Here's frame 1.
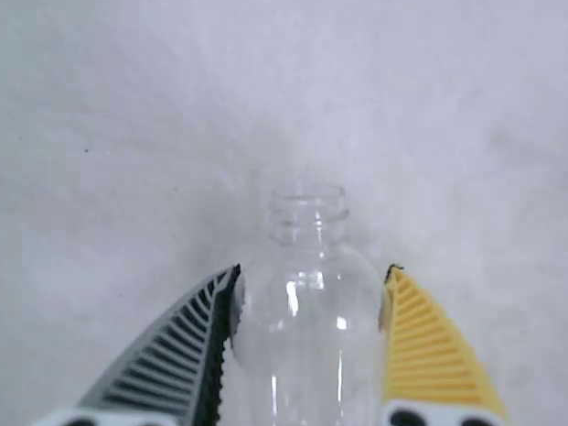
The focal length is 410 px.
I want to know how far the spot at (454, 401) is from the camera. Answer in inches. 3.2 in
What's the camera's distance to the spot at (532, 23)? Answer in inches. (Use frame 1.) 4.9 in
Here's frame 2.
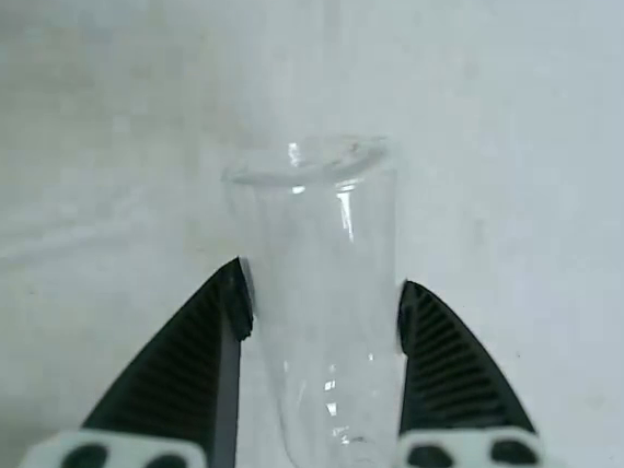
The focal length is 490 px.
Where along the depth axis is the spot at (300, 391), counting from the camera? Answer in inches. 7.0 in
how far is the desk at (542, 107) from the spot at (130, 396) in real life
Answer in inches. 7.6 in
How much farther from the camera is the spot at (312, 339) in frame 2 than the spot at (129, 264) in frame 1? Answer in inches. 1.4 in
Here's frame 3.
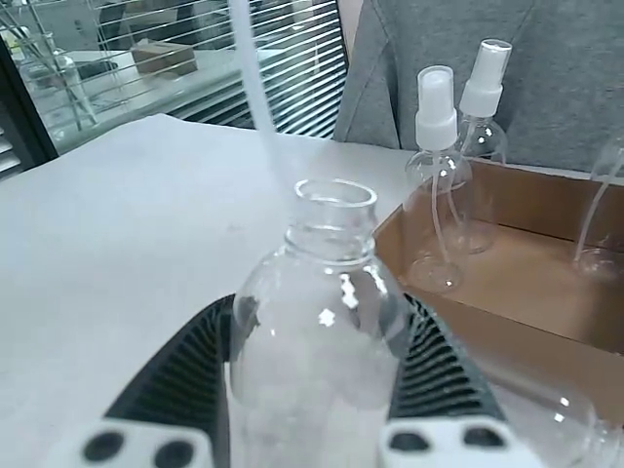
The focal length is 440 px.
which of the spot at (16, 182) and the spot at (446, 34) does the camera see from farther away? the spot at (16, 182)
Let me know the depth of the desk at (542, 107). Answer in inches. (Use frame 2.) 8.1 in
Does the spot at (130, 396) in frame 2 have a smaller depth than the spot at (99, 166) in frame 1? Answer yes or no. yes
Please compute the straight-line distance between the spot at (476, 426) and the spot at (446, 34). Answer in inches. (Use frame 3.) 17.2 in
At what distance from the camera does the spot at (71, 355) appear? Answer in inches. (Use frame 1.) 5.5 in
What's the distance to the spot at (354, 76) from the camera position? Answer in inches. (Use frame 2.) 7.9 in
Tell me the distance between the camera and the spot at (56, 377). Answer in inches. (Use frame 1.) 5.5 in
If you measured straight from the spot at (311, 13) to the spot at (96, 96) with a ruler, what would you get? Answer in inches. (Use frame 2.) 3.6 in
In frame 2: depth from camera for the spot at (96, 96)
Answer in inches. 7.8 in
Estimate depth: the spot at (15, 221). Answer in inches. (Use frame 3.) 19.1 in
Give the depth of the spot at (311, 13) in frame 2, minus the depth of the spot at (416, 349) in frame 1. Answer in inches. 3.9 in
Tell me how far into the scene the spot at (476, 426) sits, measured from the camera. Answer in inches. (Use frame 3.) 3.1 in
